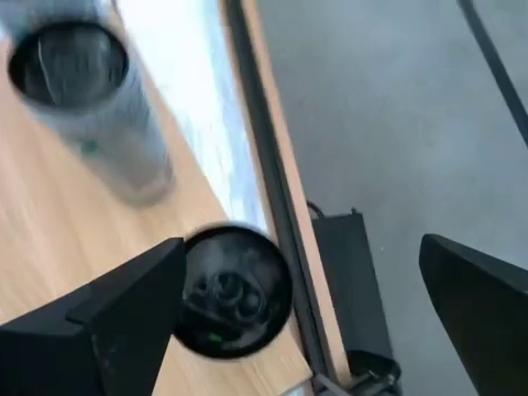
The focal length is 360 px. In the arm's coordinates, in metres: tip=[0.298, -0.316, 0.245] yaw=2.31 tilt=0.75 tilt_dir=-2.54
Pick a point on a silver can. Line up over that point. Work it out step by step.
Silver can: at (75, 73)
Going straight down, the gripper lands at: (246, 309)
Error right in the image ≈ -0.096 m
Error up in the image ≈ 0.091 m
Image right, in the arm's axes = (cos(yaw), sin(yaw)) = (cos(2.31), sin(2.31)) = (-0.674, 0.739)
Image up, in the arm's axes = (-sin(yaw), cos(yaw)) = (-0.739, -0.674)
Move = error right × image right + error up × image up = -0.096 × (-0.674, 0.739) + 0.091 × (-0.739, -0.674) = (-0.003, -0.132) m
New position = tip + move = (0.298, -0.316) + (-0.003, -0.132) = (0.295, -0.448) m
Length of the move = √((-0.003)² + (-0.132)²) = 0.132 m
Lined up before the move (within 0.02 m)? 0.132 ≥ 0.02, so no
